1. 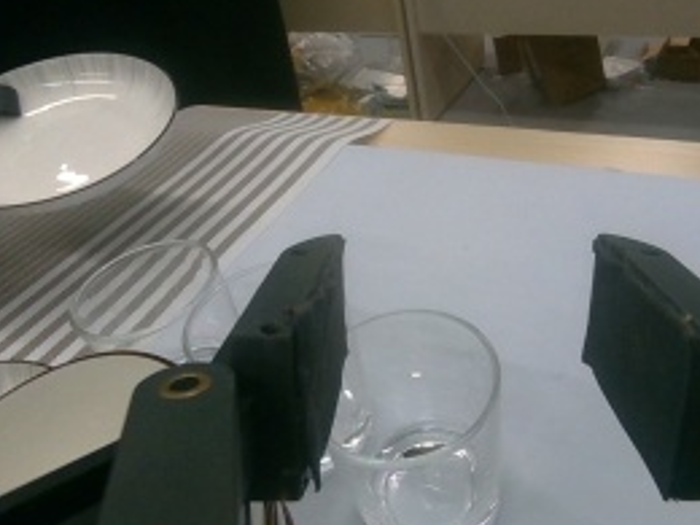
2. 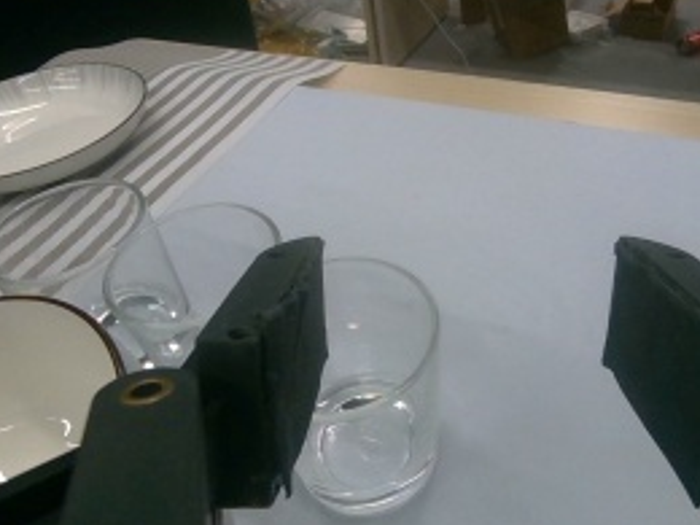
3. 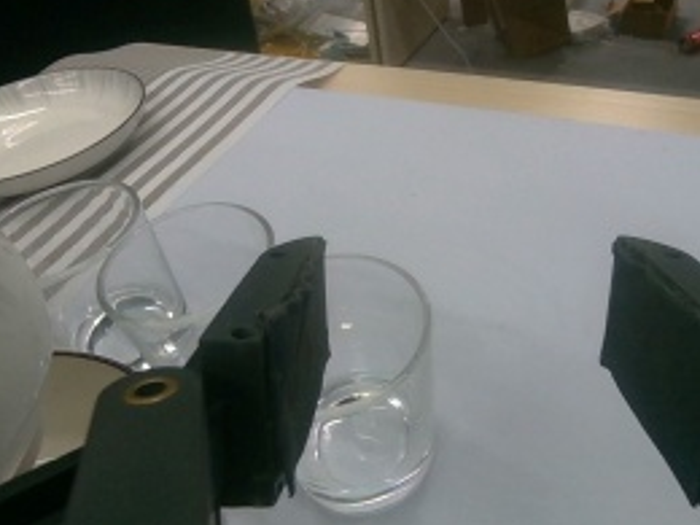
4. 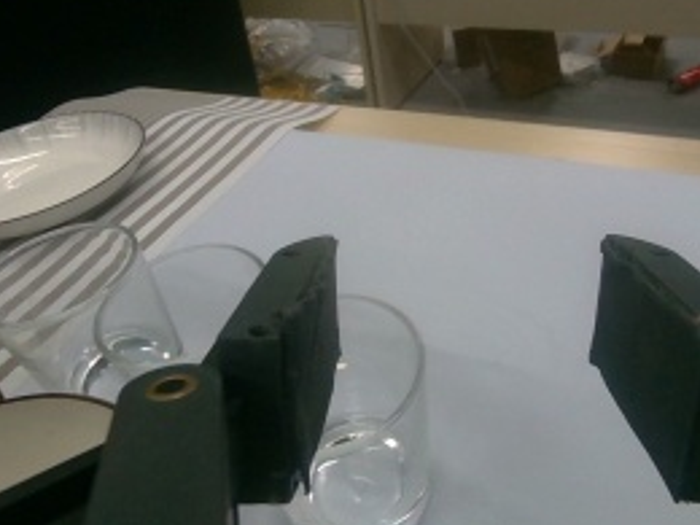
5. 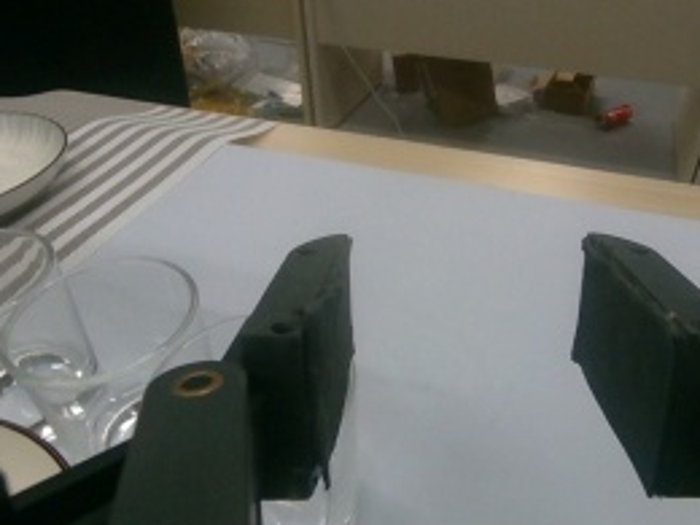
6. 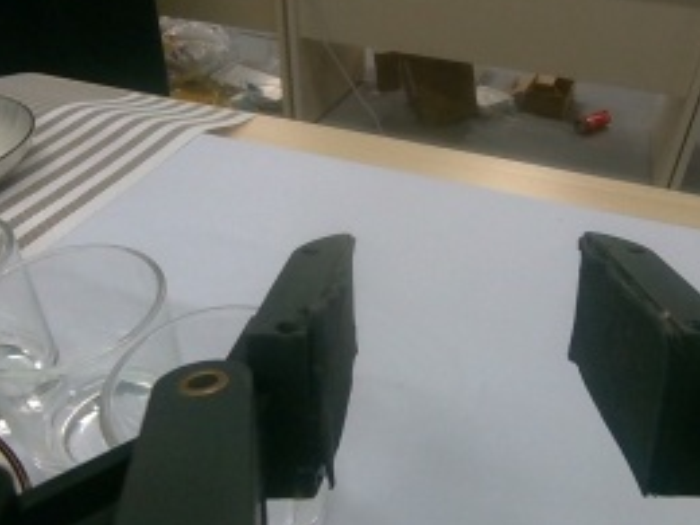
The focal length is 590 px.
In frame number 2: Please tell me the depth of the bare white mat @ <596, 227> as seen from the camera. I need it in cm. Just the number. 34.7
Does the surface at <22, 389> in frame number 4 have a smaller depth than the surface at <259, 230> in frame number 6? Yes
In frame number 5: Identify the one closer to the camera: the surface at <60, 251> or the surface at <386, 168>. surface at <60, 251>
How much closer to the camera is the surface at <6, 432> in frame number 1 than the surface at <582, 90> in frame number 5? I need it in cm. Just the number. 189.0
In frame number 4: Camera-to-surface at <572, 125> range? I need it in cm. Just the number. 180.9
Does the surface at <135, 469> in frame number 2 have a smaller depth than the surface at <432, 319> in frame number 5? Yes
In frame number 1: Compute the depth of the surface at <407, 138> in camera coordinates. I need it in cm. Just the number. 59.1
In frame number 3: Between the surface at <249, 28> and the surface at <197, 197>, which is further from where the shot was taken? surface at <249, 28>
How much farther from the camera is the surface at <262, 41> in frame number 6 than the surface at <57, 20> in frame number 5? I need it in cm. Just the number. 134.2
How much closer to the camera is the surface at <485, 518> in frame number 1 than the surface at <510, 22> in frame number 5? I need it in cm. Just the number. 131.2
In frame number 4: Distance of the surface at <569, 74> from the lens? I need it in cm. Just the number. 201.2
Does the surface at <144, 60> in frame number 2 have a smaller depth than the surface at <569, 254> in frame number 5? No
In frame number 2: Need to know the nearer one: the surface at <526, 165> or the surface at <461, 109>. surface at <526, 165>
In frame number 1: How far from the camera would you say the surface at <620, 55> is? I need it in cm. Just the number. 206.0
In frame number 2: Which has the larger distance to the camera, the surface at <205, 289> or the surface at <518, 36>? surface at <518, 36>
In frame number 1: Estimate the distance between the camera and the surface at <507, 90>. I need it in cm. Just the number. 213.8
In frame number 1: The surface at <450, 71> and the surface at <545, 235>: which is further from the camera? surface at <450, 71>
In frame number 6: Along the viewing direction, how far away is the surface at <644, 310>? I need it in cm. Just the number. 7.4
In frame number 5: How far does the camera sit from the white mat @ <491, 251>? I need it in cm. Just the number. 39.6
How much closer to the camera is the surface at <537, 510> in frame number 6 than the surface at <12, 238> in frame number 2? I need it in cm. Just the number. 4.7
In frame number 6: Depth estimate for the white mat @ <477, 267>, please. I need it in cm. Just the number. 37.9
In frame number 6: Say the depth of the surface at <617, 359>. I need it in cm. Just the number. 8.2
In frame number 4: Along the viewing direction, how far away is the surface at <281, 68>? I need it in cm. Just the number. 233.4
